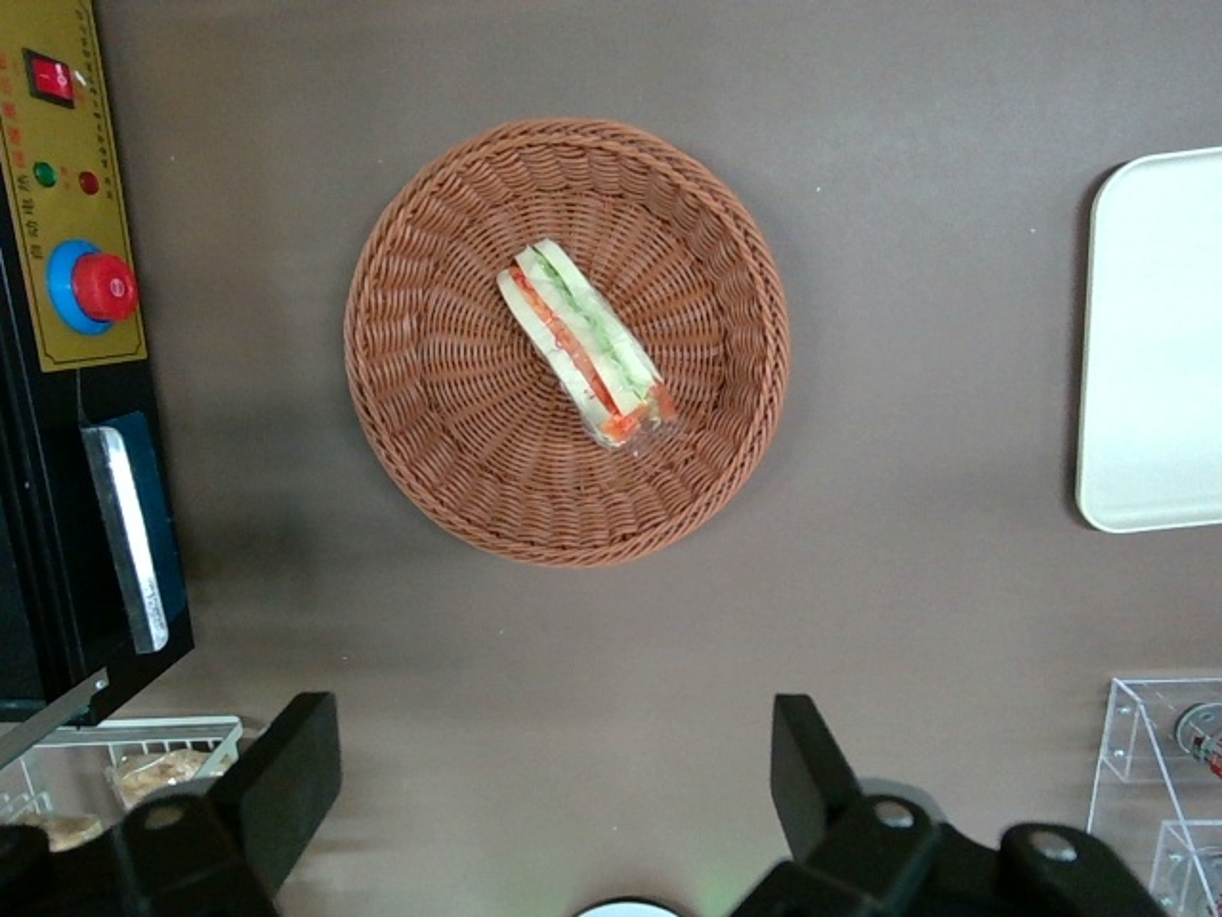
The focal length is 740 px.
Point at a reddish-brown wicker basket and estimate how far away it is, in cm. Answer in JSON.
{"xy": [440, 461], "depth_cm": 53.8}
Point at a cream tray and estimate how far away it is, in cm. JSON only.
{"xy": [1154, 342], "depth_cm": 51.9}
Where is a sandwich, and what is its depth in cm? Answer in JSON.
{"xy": [587, 342], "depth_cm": 44.3}
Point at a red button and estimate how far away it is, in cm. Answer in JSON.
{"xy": [105, 289], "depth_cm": 46.3}
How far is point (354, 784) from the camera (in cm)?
64.7
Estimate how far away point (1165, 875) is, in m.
0.611
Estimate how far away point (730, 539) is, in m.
0.574
